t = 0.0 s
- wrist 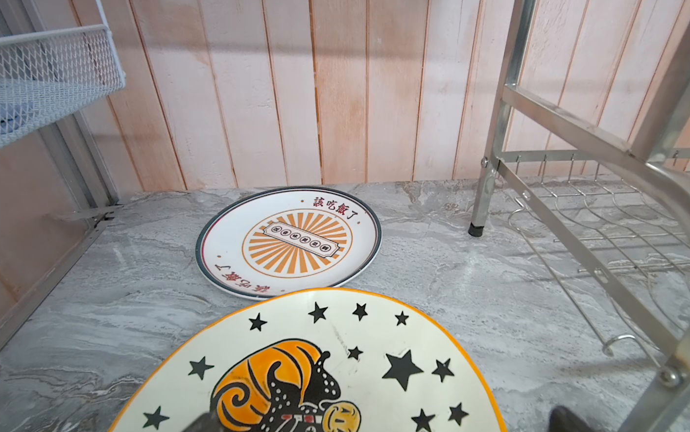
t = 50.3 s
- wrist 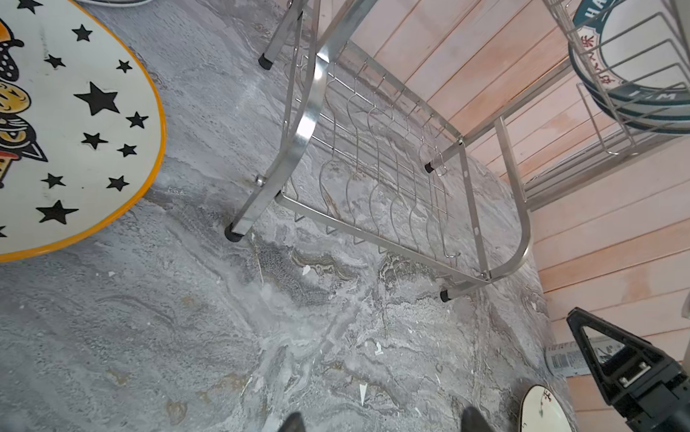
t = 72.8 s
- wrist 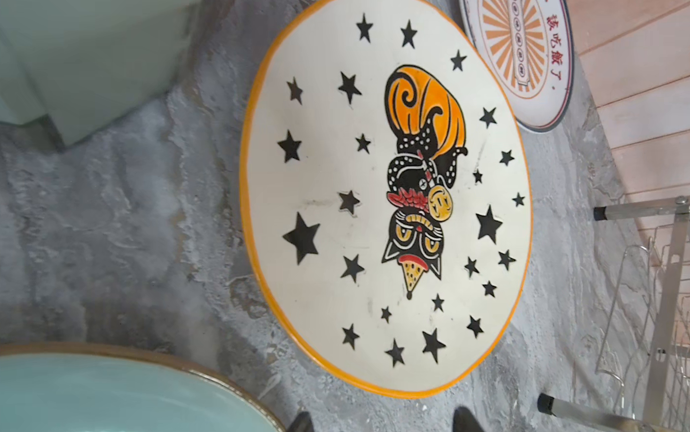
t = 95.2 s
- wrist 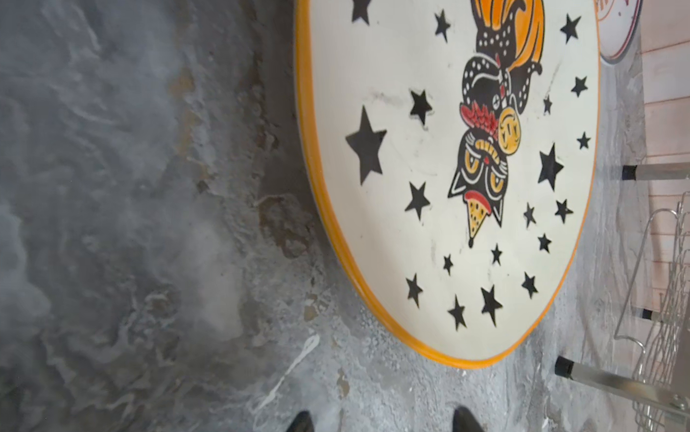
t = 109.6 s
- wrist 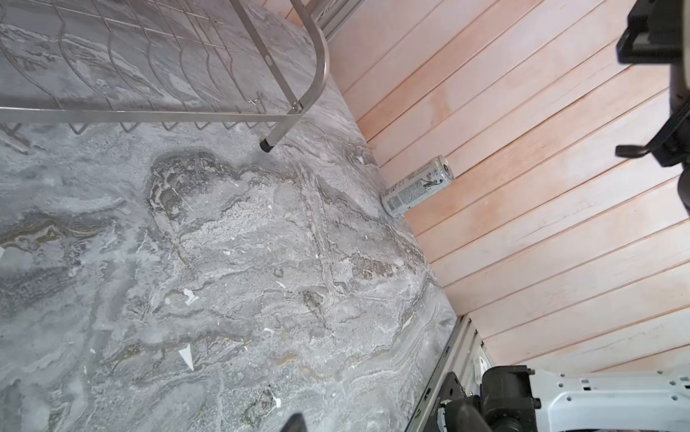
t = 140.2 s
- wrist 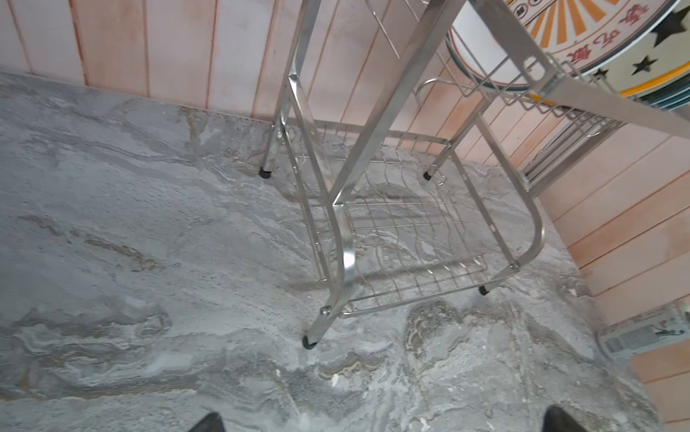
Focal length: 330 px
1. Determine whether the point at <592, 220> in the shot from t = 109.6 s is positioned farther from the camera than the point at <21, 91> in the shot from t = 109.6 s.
yes
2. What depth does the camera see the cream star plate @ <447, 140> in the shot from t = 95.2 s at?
about 13.9 cm
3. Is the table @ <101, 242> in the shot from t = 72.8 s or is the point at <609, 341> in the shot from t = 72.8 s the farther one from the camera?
the point at <609, 341> in the shot from t = 72.8 s
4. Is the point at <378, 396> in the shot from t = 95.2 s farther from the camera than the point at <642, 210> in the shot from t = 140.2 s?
no
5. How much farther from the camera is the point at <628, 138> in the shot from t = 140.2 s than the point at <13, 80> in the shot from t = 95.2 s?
58.8 cm
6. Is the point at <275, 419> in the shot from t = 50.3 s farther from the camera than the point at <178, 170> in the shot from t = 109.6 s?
no
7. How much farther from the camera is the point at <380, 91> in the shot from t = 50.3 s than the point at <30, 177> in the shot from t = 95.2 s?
52.4 cm
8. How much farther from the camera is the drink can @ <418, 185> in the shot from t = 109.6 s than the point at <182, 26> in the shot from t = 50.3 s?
24.2 cm
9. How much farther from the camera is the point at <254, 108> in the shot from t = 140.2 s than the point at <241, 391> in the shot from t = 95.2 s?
45.1 cm
